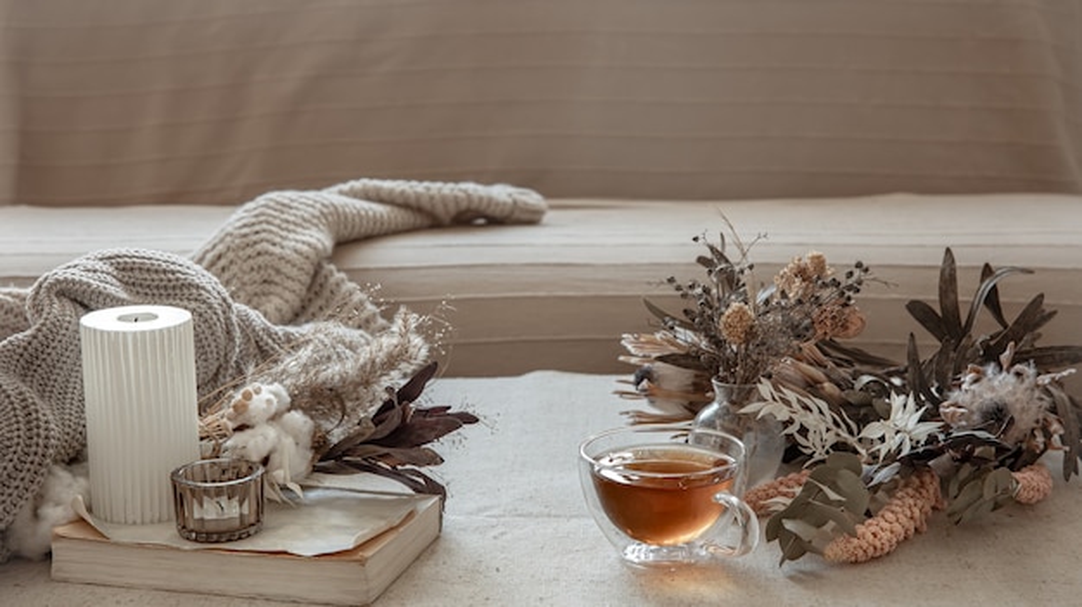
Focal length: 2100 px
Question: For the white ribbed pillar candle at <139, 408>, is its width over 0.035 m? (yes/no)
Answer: yes

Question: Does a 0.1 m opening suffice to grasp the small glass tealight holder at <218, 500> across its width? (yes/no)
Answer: yes

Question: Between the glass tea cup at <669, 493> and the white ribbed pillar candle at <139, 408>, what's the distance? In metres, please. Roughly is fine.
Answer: approx. 0.4 m

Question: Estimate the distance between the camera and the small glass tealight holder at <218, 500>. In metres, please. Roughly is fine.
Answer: approx. 1.4 m

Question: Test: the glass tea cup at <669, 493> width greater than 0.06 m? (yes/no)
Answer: yes

